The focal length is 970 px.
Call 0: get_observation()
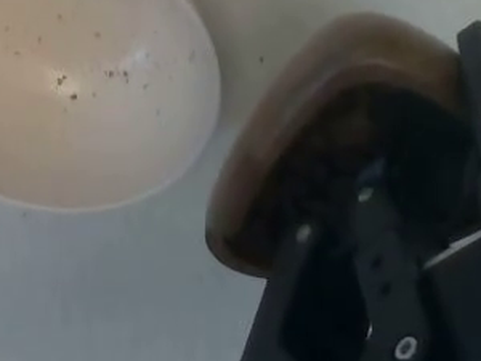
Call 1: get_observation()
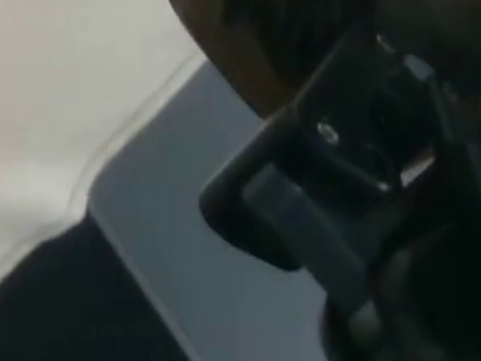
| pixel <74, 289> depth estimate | 138.9 centimeters. |
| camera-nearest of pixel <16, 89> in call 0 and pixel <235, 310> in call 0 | Pixel <16, 89> in call 0. |
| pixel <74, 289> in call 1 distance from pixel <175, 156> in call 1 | 23.3 centimeters. |
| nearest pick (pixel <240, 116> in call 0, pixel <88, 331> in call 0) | Pixel <240, 116> in call 0. |
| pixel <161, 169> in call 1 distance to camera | 142.1 centimeters. |
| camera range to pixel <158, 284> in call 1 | 144.7 centimeters. |
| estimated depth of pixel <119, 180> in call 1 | 146.5 centimeters. |
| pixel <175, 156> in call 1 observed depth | 140.3 centimeters. |
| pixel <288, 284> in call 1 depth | 132.5 centimeters. |
